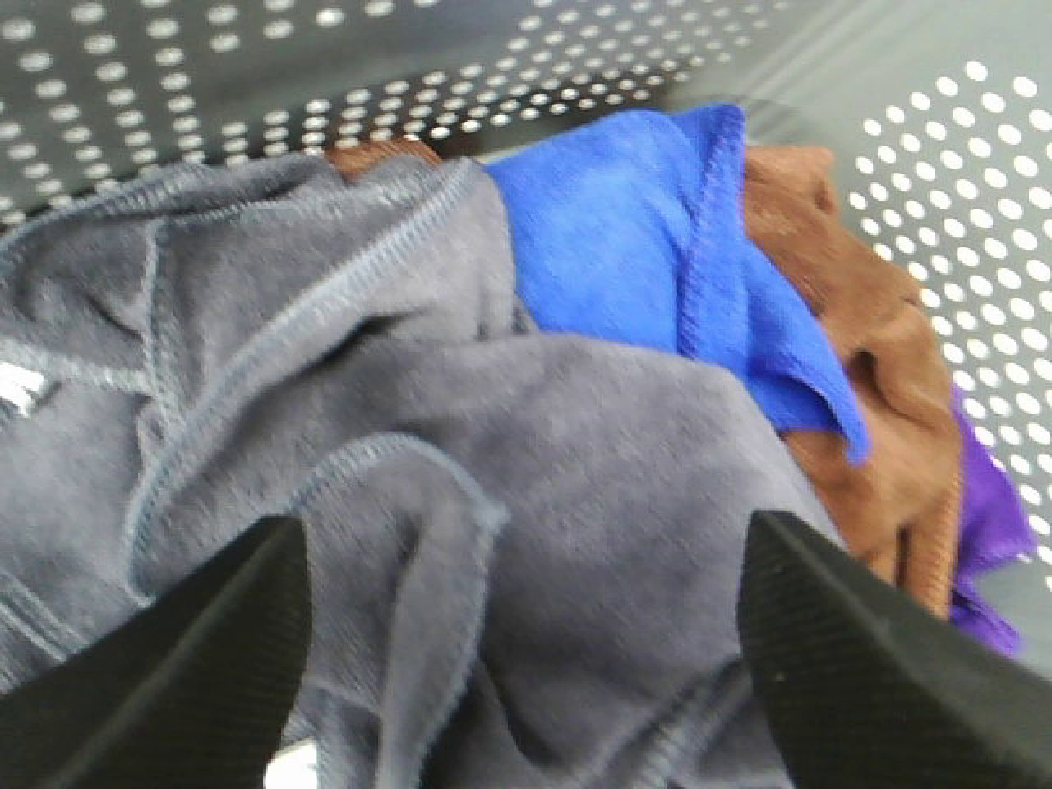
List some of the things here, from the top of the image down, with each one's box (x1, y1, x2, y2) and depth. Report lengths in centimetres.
1. gray perforated basket: [0, 0, 1052, 674], 25.3 cm
2. blue cloth: [488, 105, 870, 464], 22.1 cm
3. brown cloth: [324, 138, 441, 179], 22.6 cm
4. brown cloth: [745, 146, 962, 618], 23.1 cm
5. gray cloth: [0, 156, 835, 789], 18.4 cm
6. purple cloth: [952, 396, 1037, 656], 27.1 cm

